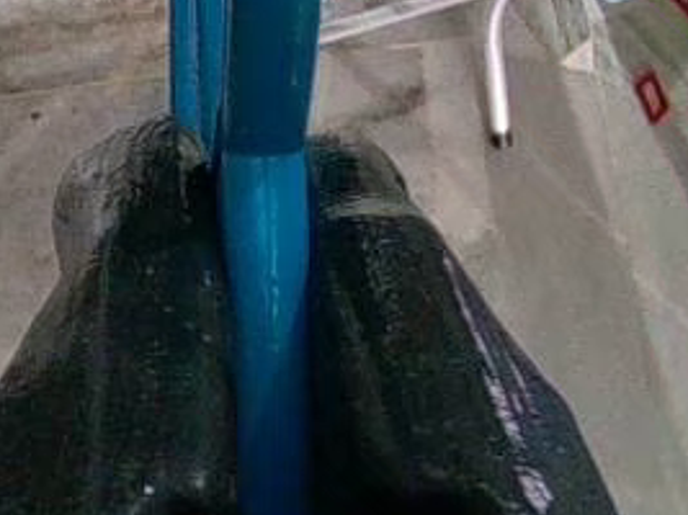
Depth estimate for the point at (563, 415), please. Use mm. 66
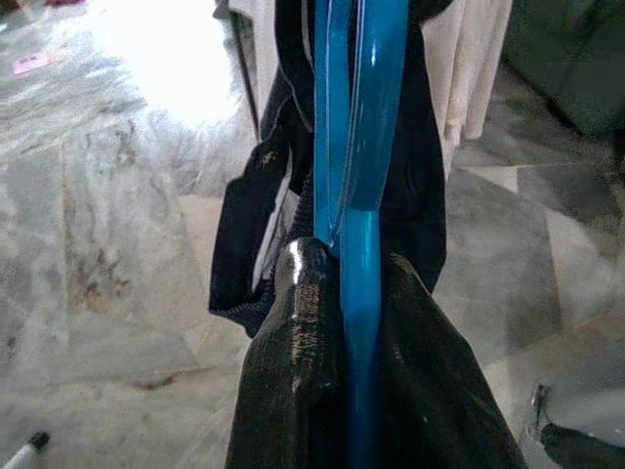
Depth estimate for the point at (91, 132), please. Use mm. 1347
